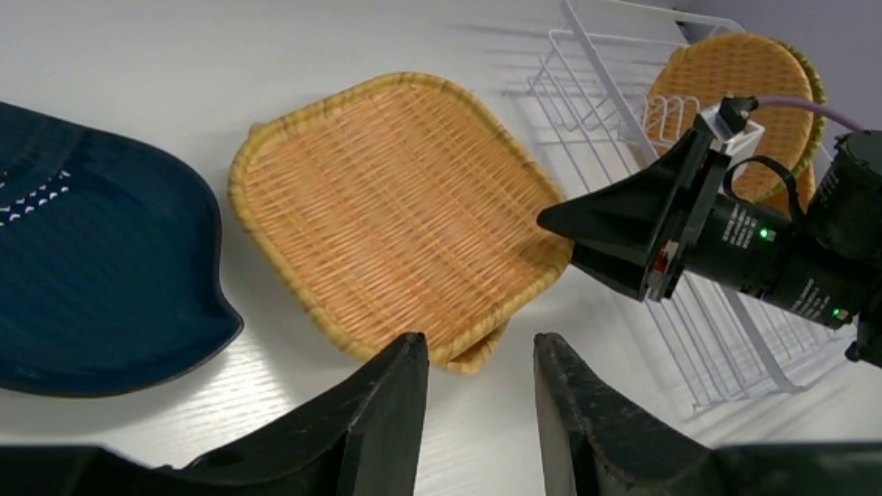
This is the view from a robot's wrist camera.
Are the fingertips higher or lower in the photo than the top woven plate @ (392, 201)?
lower

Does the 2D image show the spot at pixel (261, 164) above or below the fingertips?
above

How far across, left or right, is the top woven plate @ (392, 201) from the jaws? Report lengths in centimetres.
6.7 to the left

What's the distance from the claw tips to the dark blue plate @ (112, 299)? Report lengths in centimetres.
27.9

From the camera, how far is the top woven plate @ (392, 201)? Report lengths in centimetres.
41.2

